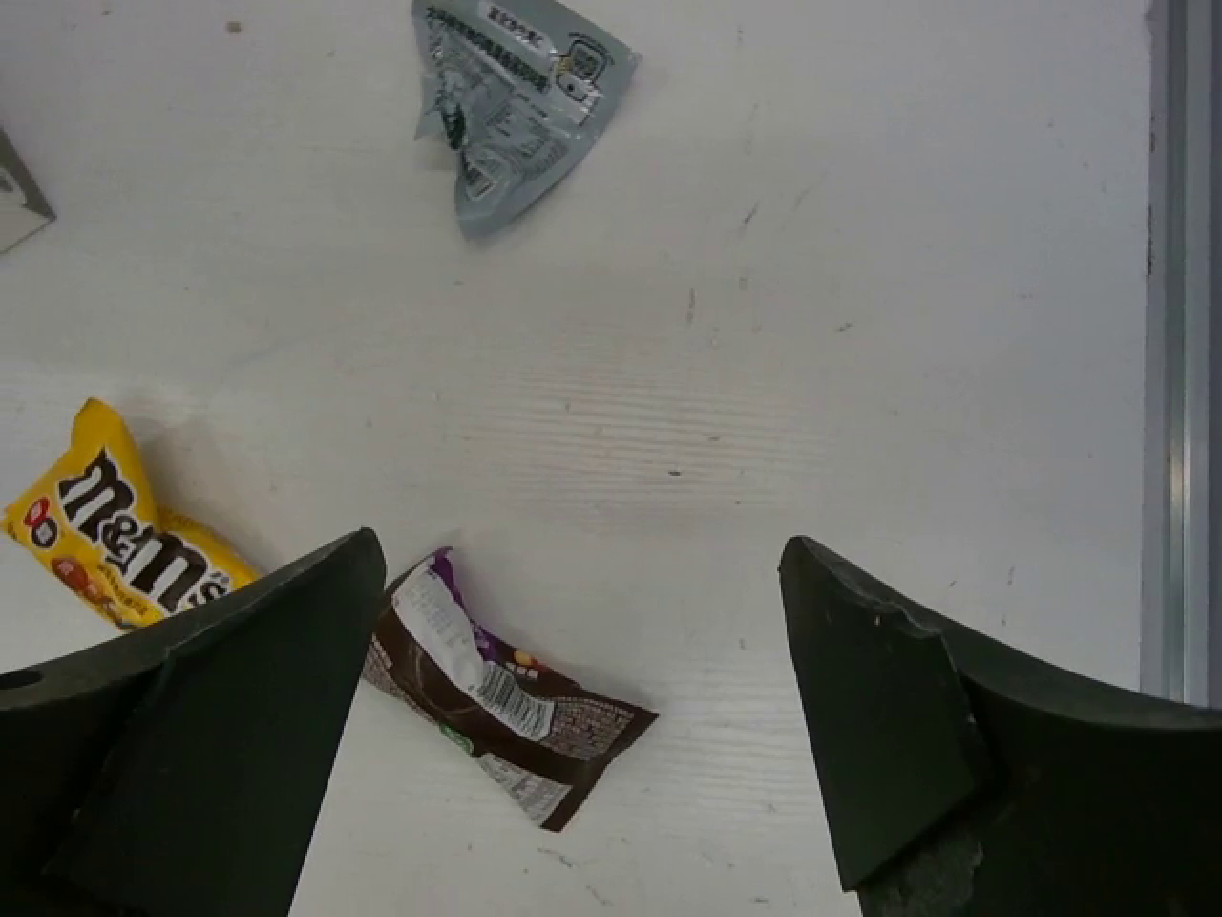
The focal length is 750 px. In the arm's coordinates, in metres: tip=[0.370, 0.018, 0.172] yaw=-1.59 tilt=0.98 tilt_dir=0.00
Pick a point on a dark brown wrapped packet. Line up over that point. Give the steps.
Dark brown wrapped packet: at (501, 698)
Where the gripper would land: (607, 544)
Offset right in the image ≈ -0.036 m
Offset up in the image ≈ -0.053 m
Image right, in the arm's axes = (cos(yaw), sin(yaw)) = (cos(-1.59), sin(-1.59)) = (-0.019, -1.000)
Image up, in the arm's axes = (-sin(yaw), cos(yaw)) = (1.000, -0.019)
Move = offset right × image right + offset up × image up = -0.036 × (-0.019, -1.000) + (-0.053) × (1.000, -0.019) = (-0.052, 0.037) m
Goal = tip + move = (0.370, 0.018) + (-0.052, 0.037) = (0.318, 0.055) m
Length of the move = √((-0.052)² + 0.037²) = 0.064 m
Lined up before the move (within 0.02 m)? 0.064 ≥ 0.02, so no
